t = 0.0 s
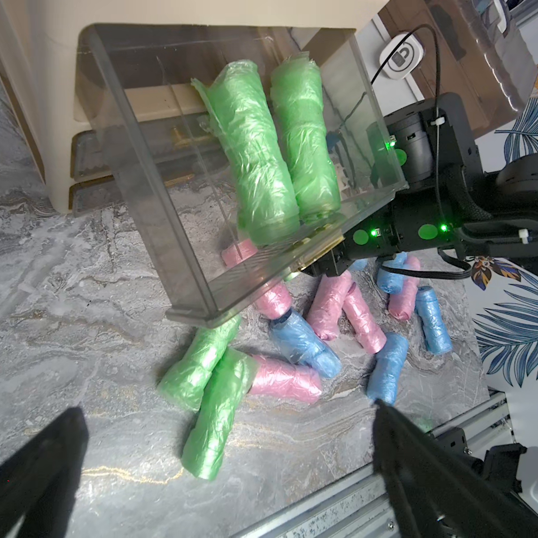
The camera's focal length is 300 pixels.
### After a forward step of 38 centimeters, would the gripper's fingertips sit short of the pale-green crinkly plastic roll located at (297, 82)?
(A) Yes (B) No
B

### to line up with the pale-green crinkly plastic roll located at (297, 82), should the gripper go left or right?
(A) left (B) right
B

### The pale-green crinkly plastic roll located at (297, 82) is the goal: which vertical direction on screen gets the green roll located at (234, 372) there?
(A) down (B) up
B

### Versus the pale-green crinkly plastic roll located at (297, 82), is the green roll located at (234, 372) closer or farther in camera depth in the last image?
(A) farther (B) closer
A

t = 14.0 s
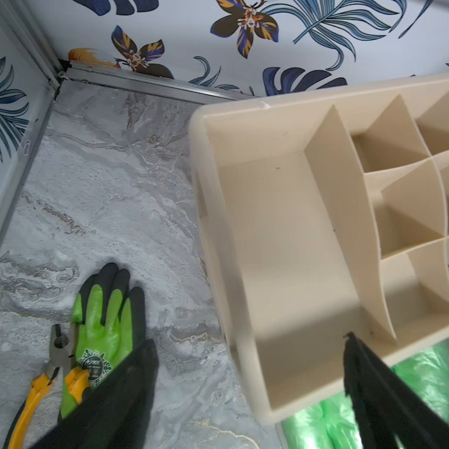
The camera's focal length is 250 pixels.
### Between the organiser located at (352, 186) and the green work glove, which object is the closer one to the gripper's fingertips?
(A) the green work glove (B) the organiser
B

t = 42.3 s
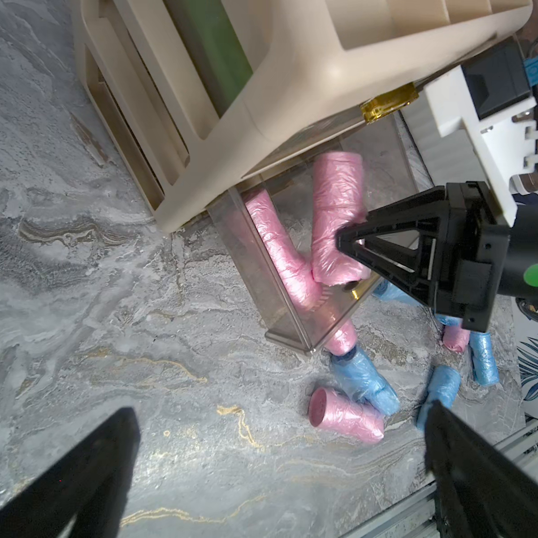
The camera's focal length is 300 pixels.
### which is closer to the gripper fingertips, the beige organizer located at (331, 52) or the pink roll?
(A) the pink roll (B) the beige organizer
B

